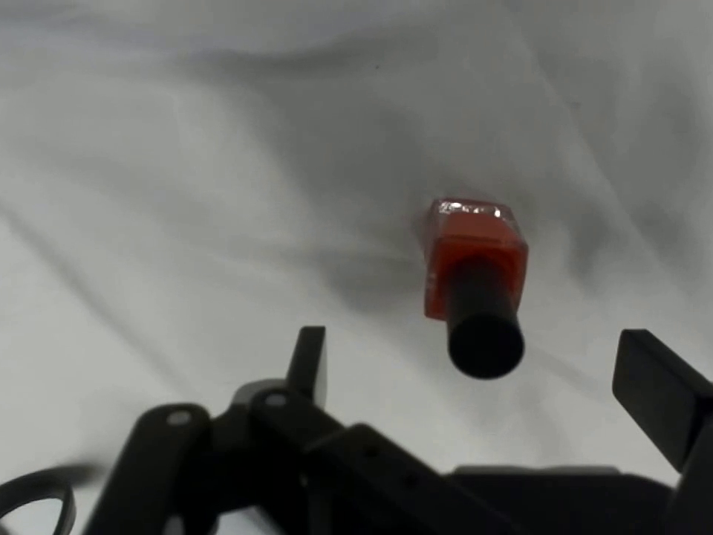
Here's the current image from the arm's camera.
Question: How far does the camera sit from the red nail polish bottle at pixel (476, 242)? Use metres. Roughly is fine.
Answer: 0.15m

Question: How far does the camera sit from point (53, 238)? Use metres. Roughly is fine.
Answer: 0.22m

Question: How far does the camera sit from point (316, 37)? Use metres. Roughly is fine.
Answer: 0.18m

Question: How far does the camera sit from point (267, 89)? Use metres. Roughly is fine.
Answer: 0.18m

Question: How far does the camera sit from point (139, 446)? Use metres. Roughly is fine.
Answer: 0.10m

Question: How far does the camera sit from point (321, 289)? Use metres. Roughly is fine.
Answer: 0.21m

